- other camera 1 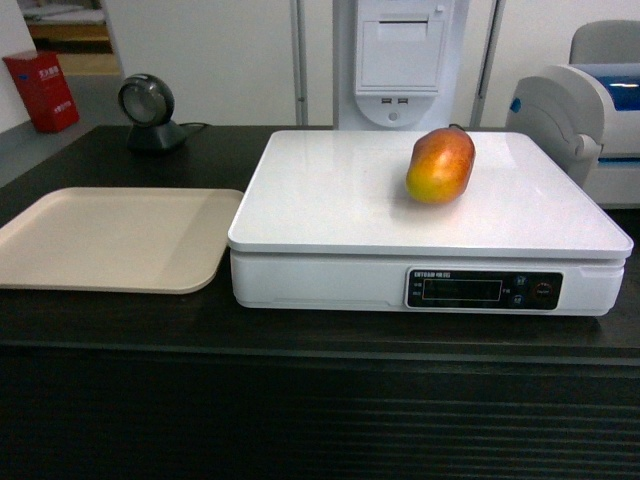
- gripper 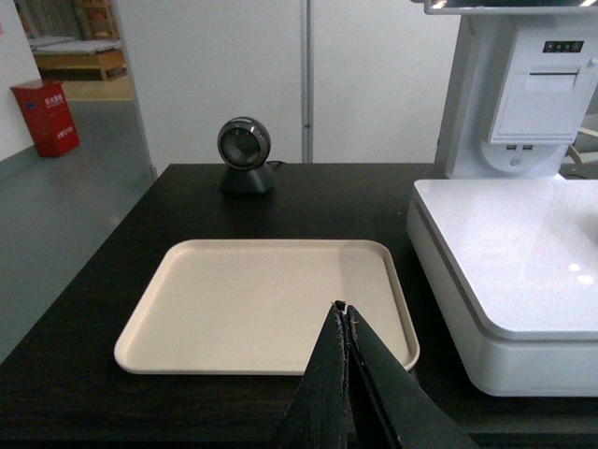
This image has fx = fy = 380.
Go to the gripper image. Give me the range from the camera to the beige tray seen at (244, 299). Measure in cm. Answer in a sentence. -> Its depth is about 45.4 cm.
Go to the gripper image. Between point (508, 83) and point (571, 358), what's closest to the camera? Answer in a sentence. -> Pretty sure it's point (571, 358).
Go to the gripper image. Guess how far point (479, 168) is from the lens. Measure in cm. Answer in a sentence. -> Its depth is about 59.4 cm.
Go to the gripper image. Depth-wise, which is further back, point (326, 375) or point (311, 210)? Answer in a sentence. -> Point (311, 210) is further.
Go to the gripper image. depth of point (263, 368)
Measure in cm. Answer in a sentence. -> It's roughly 37.0 cm from the lens.
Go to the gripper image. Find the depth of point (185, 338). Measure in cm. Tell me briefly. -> About 40.2 cm.
